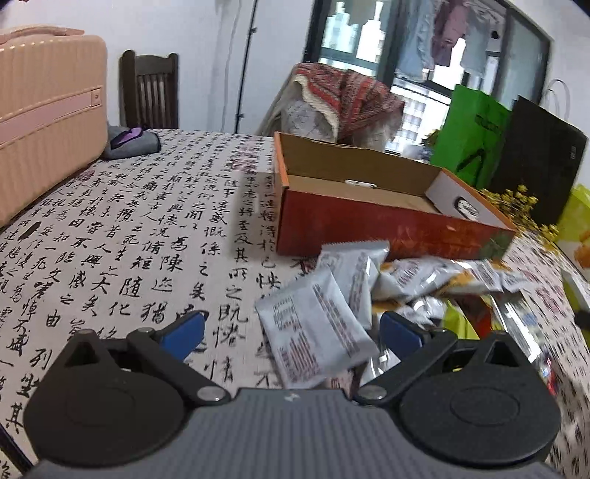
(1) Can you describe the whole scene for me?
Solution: A table covered in a cloth printed with dark written characters holds an open reddish-brown cardboard box and a pile of shiny packets, with a pinkish suitcase at the left and green and black bags at the right. Behind it are a dark wooden chair, a patterned red cloth draped over something, and a window with clothes hanging near it. Two black gripper fingers with blue parts reach in from the bottom of the picture.
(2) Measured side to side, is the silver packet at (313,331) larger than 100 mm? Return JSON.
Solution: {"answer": false}
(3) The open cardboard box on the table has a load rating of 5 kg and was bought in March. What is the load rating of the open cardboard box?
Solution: The open cardboard box has a load rating of 5 kg.
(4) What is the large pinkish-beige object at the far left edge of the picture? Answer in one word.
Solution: Suitcase
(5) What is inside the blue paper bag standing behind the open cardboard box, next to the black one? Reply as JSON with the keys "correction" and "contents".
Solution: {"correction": "The bag next to the black one is green, not blue.", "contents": "not visible"}
